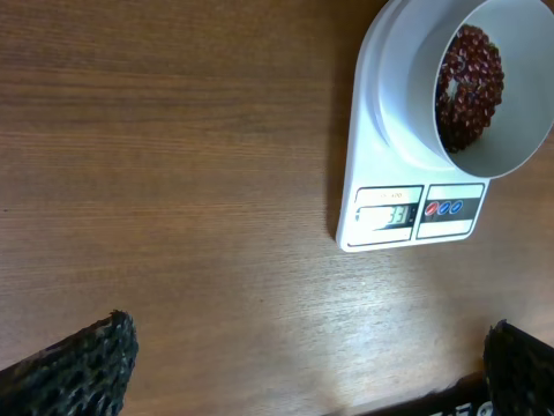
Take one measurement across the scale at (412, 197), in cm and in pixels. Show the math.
Physical size ~ 14.7 cm
Edge pixels: (350, 115), (544, 137)
Apparent size = sqrt((544 - 350)**2 + (137 - 115)**2) = 195 px
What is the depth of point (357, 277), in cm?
35.8
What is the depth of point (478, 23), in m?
0.27
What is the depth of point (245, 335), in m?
0.33
